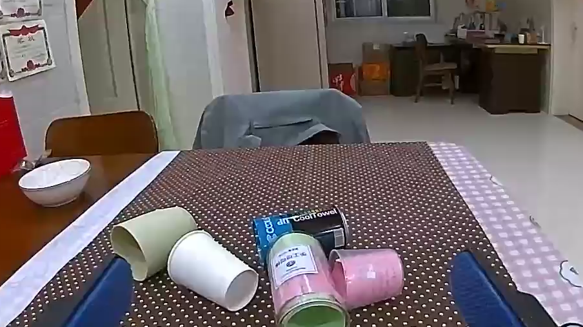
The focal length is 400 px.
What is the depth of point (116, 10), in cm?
232.1
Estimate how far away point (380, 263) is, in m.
0.391
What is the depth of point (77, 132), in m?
1.165
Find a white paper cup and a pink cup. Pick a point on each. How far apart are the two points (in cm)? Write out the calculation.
White paper cup: at (201, 266), depth ≈ 41.0 cm
Pink cup: at (366, 278), depth ≈ 37.9 cm
Gap in the image plane ≈ 17.3 cm
Depth gap = 41.0 − 37.9 = 3.1 cm
Total distance = √(gap in the image plane² + depth gap²) = √(17.3² + 3.1²) = 17.6 cm
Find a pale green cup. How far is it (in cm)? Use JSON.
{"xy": [144, 240], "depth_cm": 45.1}
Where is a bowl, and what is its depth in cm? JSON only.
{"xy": [62, 188], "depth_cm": 68.8}
